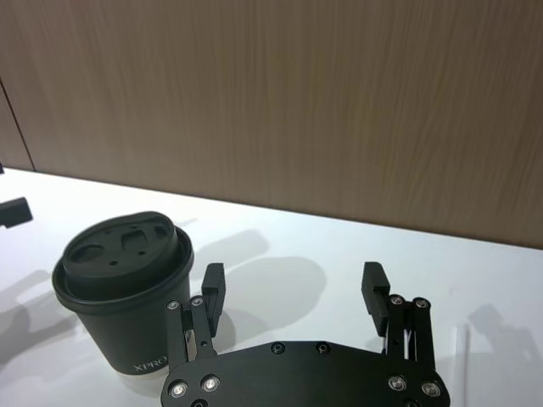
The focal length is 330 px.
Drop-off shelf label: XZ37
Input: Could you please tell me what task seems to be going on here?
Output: Possibly handling a cup with a gripper
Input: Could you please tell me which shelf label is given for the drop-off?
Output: XZ37
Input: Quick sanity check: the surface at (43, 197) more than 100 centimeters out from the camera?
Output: Nope
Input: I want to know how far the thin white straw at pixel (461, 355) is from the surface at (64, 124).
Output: Approx. 60.0 centimeters
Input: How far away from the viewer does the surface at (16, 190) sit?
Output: Approx. 52.9 centimeters
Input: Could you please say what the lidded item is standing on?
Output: A white surface
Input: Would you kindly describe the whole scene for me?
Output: A dark cup with a black lid stands on a white surface, with a black two-fingered gripper in the foreground. A thin, pale, stick-like object is at the right, and part of another dark object shows at the left edge. Behind the surface is a brown wood-grain panel, and shadows fall across the white area.
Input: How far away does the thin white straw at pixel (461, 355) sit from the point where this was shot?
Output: Approx. 26.7 centimeters
